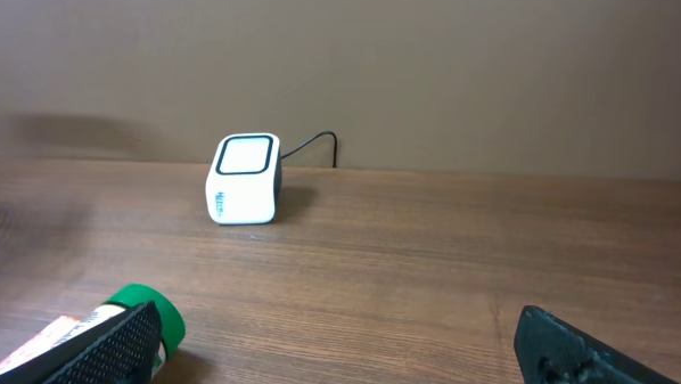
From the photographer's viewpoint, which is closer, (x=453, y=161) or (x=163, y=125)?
(x=453, y=161)

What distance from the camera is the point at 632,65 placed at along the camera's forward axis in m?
0.503

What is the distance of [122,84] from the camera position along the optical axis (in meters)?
0.653

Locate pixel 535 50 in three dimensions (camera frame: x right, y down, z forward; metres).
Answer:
(0.275, -0.199, 0.515)

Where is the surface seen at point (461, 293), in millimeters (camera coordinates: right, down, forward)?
(119, 99, 363)

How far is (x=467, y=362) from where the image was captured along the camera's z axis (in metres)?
0.293

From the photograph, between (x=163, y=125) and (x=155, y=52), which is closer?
(x=155, y=52)

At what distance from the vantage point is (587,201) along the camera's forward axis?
1.687ft

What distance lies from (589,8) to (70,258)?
0.730 meters

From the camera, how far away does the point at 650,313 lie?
12.98 inches

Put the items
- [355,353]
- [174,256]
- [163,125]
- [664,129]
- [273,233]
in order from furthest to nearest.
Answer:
[163,125] > [664,129] > [273,233] > [174,256] > [355,353]

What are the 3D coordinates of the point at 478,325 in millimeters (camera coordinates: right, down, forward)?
(122, 117, 325)

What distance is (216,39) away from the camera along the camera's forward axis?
58.5cm

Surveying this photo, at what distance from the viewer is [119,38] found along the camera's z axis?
2.011 ft

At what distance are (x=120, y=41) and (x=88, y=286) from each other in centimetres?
43.4

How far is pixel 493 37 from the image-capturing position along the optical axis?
51.5 cm

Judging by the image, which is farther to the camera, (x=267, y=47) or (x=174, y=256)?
(x=267, y=47)

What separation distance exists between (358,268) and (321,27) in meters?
0.363

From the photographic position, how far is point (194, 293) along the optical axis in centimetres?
37.8

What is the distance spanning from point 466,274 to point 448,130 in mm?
277

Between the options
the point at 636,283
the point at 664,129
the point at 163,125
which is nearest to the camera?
the point at 636,283

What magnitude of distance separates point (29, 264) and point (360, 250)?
0.393m

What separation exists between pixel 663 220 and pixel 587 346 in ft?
1.749
